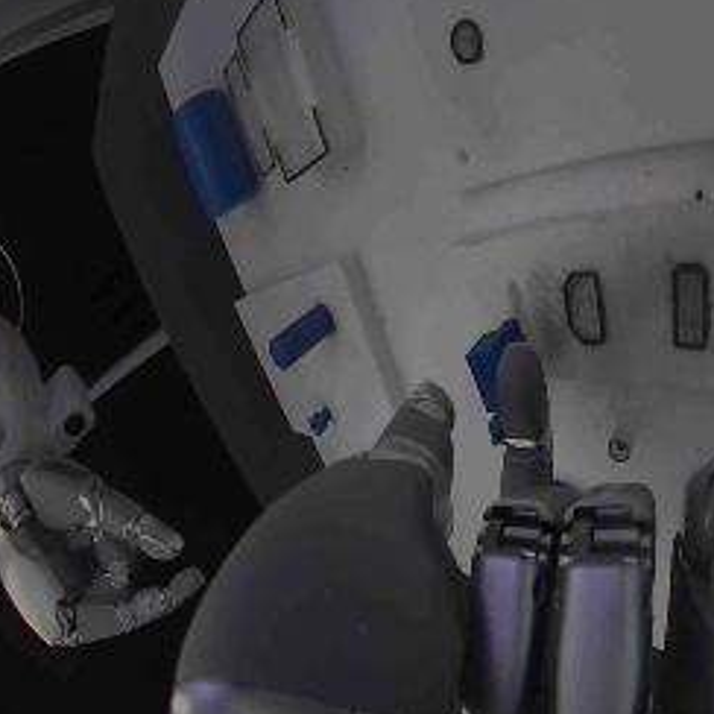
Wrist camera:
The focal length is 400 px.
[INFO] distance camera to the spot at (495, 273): 14.5 cm
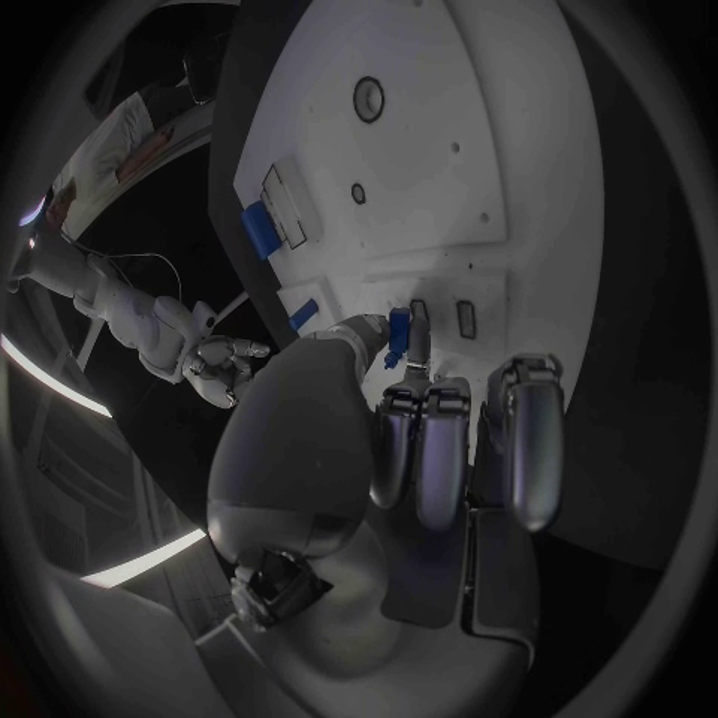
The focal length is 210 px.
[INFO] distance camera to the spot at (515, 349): 11.0 cm
